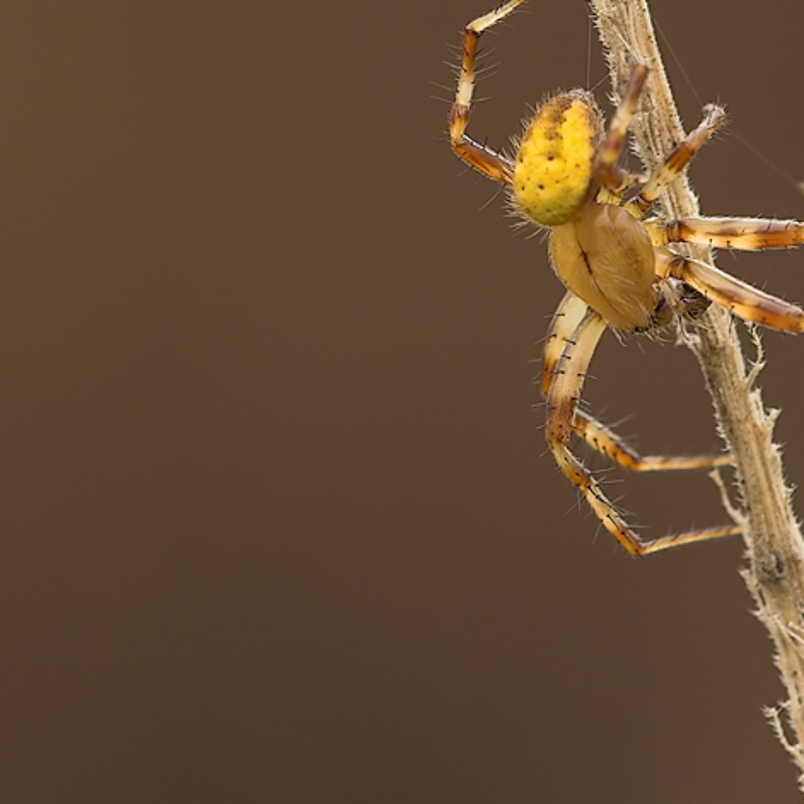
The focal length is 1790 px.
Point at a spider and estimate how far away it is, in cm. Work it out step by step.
Location: (639, 255)
Edges: (506, 4), (736, 531)
Span in the image = sqrt((736 - 506)^2 + (531 - 4)^2) = 575 px
Actual span ≈ 1.6 cm
Distance from the camera = focal length * actual span / span in the image = 1790 * 1.6 / 575 = 5.0 cm
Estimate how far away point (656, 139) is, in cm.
4.6
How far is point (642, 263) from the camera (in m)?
0.048
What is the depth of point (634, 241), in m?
0.048
